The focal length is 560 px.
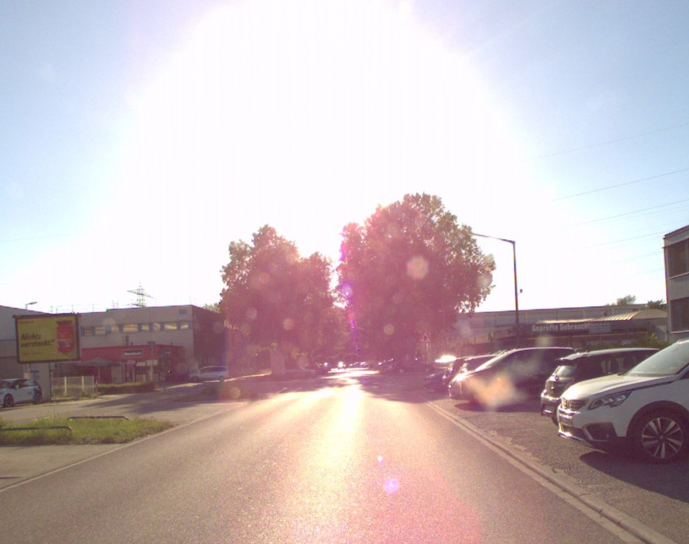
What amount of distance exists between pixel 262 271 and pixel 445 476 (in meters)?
64.5

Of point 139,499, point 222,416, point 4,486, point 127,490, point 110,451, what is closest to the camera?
point 139,499

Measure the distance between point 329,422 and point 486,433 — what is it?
451cm

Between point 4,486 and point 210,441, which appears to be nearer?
point 4,486

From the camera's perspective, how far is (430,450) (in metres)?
9.57

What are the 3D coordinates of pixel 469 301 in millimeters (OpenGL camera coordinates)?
(14361, -3487, -64556)

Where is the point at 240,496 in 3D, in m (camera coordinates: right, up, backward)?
(-1.24, -2.64, -6.45)

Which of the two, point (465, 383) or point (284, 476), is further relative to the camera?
point (465, 383)

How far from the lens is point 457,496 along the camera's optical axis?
241 inches

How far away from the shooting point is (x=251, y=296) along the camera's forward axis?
220 ft

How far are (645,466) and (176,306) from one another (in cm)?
6249

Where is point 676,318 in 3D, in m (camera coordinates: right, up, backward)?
(19.21, -2.70, -32.18)

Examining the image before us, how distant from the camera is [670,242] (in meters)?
32.9

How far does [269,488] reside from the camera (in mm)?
6842

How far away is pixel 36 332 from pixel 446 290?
143ft

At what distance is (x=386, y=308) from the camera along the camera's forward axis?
60.8 m

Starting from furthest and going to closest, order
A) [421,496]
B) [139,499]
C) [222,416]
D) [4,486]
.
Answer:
[222,416] → [4,486] → [139,499] → [421,496]

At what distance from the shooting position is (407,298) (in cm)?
6045

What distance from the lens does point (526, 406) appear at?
51.5 ft

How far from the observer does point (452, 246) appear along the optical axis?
2635 inches

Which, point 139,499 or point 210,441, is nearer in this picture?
point 139,499

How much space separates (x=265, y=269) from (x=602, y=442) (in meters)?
65.2

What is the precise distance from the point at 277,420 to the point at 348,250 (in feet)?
173
